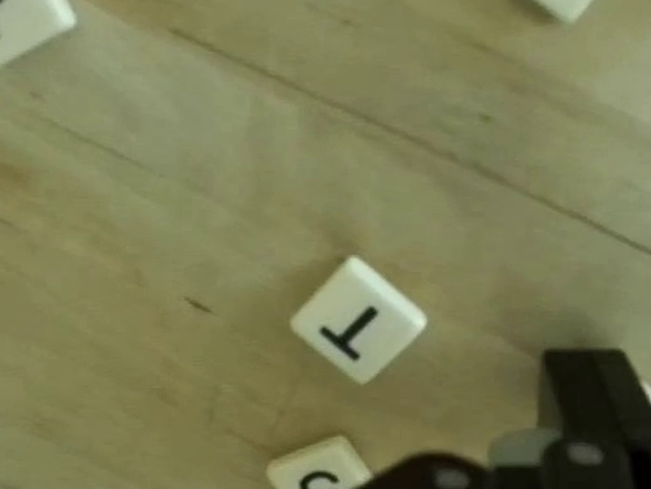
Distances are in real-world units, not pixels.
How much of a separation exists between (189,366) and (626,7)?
0.344 ft

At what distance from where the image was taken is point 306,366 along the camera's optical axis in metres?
0.185

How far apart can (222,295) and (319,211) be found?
0.027 metres

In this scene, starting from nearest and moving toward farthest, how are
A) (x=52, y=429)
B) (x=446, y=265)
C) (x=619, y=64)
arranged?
(x=619, y=64) < (x=446, y=265) < (x=52, y=429)

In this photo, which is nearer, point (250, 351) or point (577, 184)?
point (577, 184)

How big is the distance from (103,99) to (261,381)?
6.0cm

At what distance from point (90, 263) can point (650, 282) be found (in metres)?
0.104

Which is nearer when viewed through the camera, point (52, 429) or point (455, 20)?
point (455, 20)

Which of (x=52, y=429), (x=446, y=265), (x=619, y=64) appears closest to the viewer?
(x=619, y=64)

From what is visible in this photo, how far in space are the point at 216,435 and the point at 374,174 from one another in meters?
0.067

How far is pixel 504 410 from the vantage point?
0.178 metres

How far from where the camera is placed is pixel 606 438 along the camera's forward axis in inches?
5.10

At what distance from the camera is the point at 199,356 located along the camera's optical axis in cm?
18.9

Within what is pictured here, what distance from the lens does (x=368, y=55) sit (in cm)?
15.8

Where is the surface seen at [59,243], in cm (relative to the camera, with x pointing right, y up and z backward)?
(-5.0, 0.0, -18.6)

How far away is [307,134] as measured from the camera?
0.542ft

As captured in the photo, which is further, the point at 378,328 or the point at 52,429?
the point at 52,429

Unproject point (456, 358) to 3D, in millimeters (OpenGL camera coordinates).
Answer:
(25, -21, -176)

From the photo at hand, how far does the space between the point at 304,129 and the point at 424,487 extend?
2.83 inches

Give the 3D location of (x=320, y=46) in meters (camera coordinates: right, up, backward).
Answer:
(-0.001, 0.032, -0.159)

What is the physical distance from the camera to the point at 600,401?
0.464 ft

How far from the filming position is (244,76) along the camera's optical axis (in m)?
0.164

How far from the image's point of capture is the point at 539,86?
0.153 metres
